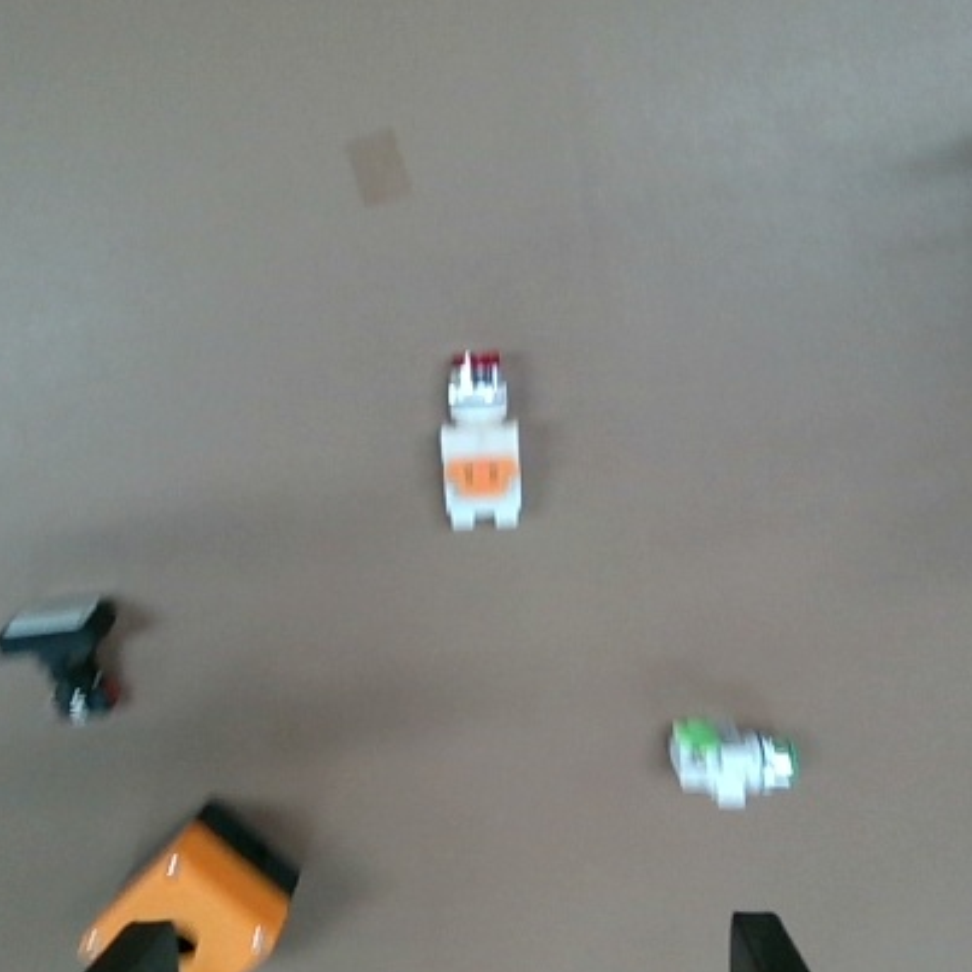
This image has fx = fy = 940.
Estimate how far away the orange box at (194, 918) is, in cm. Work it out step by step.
Real size ≈ 7.7 cm
Edges: (143, 872), (252, 971)
Size in the image = √((252 − 143)² + (971 − 872)²) = 147 px
Distance = focal length × real size ÷ size in the image = 940 × 7.7 ÷ 147 = 49.2 cm
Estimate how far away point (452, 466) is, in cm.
44.8
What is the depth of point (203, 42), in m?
0.419
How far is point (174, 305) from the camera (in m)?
0.451
